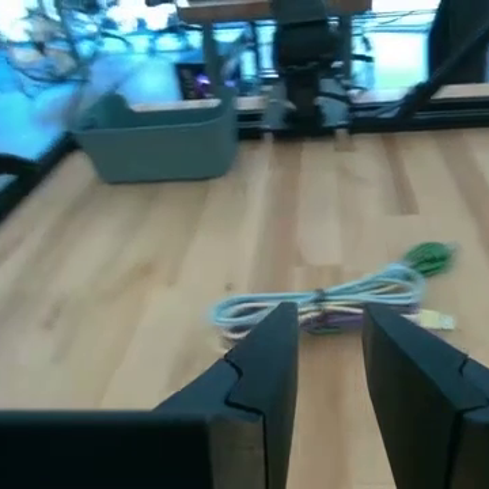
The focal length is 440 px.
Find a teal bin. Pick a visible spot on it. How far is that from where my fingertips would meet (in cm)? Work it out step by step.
Where the fingertips would meet: at (333, 325), depth: about 11.0 cm
Teal bin: at (163, 144), depth: about 55.2 cm
Forward = object depth - fingertip depth = 55.2 - 11.0 = 44.2 cm
Right of the fingertips: about -17.2 cm
Down from the fingertips: about -15.0 cm
Total distance = sqrt(forward^2 + right^2 + down^2) = sqrt(44.2^2 + (-17.2)^2 + (-15.0)^2) = 49.7 cm
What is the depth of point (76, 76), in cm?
415.1
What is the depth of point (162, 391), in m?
0.327
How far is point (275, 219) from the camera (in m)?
0.498
